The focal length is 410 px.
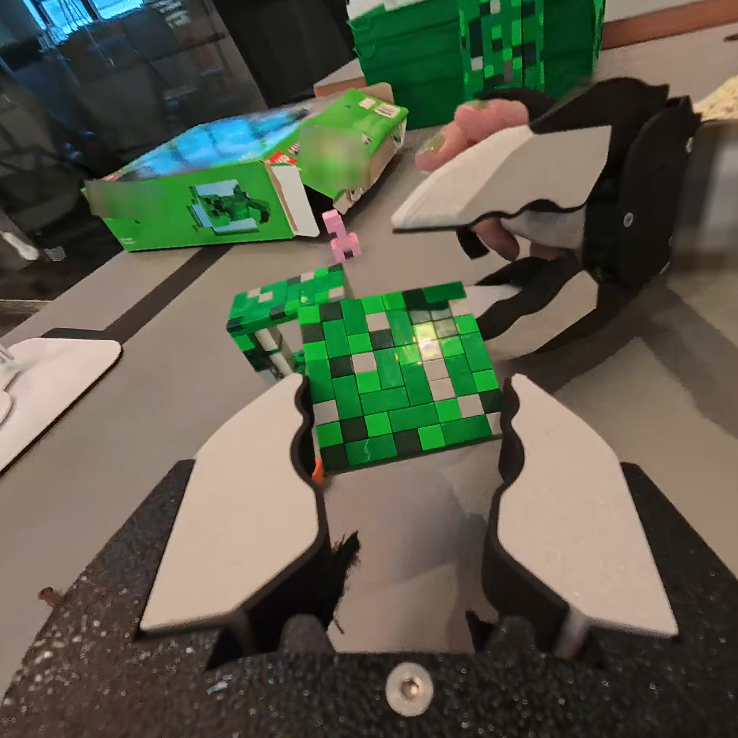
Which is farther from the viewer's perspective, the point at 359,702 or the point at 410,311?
the point at 410,311

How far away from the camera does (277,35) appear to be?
4.747 feet

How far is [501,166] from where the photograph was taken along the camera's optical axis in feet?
0.460

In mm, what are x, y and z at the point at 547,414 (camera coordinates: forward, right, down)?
(101, 47, 13)

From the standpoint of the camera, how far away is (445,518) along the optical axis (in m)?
0.174

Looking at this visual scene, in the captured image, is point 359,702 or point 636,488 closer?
point 359,702

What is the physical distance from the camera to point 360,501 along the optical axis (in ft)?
0.637

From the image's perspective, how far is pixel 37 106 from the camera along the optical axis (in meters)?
3.595

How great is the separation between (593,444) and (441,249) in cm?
28.5

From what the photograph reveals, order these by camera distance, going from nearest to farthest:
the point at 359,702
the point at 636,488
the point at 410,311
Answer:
the point at 359,702
the point at 636,488
the point at 410,311

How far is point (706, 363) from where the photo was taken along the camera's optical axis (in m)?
0.190

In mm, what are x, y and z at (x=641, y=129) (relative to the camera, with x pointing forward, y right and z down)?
(161, 108, -93)

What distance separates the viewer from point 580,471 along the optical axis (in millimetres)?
82

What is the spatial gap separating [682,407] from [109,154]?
4.462m

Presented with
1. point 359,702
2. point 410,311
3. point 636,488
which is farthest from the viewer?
point 410,311

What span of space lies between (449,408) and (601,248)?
0.116 metres

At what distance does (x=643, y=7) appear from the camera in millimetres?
625

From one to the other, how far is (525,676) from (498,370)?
0.643 ft

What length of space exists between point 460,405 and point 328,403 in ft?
0.143

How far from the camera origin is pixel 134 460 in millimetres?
266

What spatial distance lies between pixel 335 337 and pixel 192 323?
0.887 ft

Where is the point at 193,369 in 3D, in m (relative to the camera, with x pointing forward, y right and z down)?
(0.325, -0.131, 0.004)
